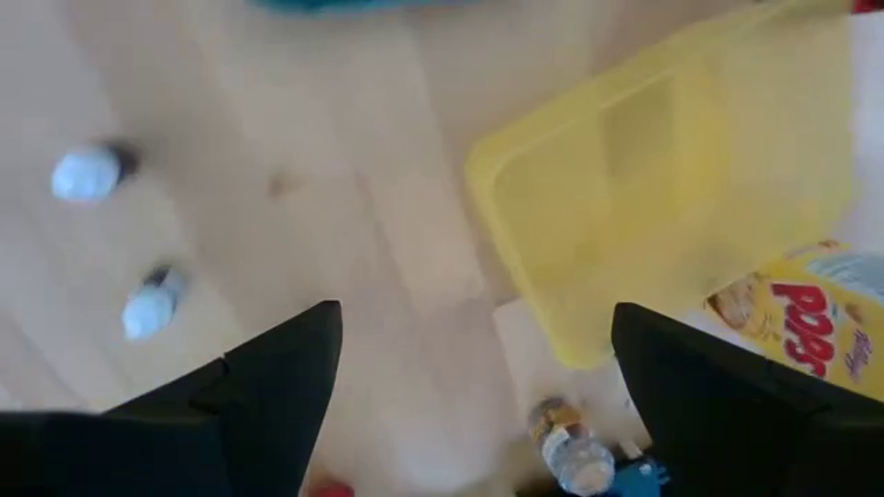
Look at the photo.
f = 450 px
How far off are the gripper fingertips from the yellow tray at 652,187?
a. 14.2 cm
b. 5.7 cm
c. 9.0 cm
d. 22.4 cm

d. 22.4 cm

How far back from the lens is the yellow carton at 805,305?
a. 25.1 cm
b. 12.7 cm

a. 25.1 cm

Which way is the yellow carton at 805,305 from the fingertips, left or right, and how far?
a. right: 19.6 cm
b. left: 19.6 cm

a. right: 19.6 cm

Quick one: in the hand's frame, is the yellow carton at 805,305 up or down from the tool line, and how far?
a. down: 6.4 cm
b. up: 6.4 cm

a. down: 6.4 cm

